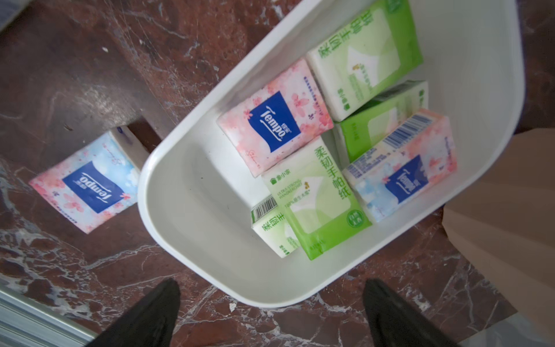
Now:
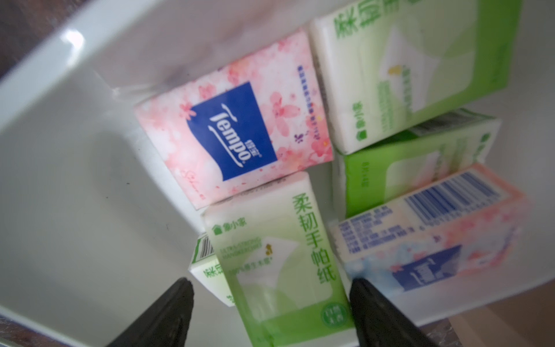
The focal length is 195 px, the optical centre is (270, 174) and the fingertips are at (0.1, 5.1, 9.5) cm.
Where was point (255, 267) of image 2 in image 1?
[300, 199]
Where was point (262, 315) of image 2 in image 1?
[311, 229]
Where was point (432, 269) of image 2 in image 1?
[409, 178]
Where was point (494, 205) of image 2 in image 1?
[429, 126]
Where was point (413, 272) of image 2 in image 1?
[398, 182]
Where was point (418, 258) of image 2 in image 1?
[396, 169]
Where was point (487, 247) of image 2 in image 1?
[437, 154]
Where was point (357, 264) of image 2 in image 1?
[361, 183]
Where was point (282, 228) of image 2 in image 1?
[312, 170]
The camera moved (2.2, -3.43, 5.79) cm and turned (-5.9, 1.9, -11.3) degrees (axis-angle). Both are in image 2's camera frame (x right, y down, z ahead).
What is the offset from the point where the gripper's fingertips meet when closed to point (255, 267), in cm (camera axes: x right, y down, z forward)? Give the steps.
In image 1: (300, 199)
Lens distortion: small
Corrected for the turn = (300, 199) rotated by (5.9, -1.9, 11.3) degrees = (290, 184)
Shift in y = 184 - 267 = -83 px
Pixels from centre = 184 - 174 = 10 px
Depth = (focal length * move down - pixels from centre * move ahead) / shift = (195 * (-3.43) - 10 * 5.79) / (-83) = (-668.85 - 57.9) / (-83) = -726.75 / (-83) = 8.8 cm
Right of the camera ≈ -0.7 cm
Down from the camera ≈ 3.9 cm
From the fingertips = (right, down, depth) - fingertips = (-0.7, 3.9, 8.8) - (0.1, 5.1, 9.5) = (-0.8, -1.2, -0.7) cm
Between the fingers? maybe
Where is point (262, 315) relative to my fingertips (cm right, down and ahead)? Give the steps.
In image 1: (311, 229)
Lens distortion: small
Corrected for the turn = (311, 229) rotated by (5.9, -1.9, 11.3) degrees = (294, 214)
Shift in y = 214 - 315 = -101 px
Pixels from centre = 214 - 174 = 40 px
Depth = (focal length * move down - pixels from centre * move ahead) / shift = (195 * (-3.43) - 40 * 5.79) / (-101) = (-668.85 - 231.6) / (-101) = -900.45 / (-101) = 8.9 cm
Right of the camera ≈ -0.4 cm
Down from the camera ≈ 6.0 cm
From the fingertips = (right, down, depth) - fingertips = (-0.4, 6.0, 8.9) - (0.1, 5.1, 9.5) = (-0.5, 0.9, -0.6) cm
Between the fingers? yes
